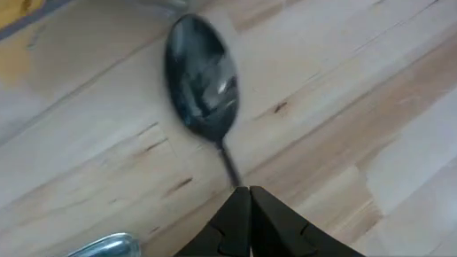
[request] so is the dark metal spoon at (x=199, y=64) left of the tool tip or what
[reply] Yes.
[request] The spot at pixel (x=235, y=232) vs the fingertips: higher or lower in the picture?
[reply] Lower.
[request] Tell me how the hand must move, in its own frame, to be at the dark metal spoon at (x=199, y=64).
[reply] 2.4 cm left, 4.6 cm up, 6.3 cm forward.
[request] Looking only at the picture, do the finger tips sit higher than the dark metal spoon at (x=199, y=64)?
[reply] No.
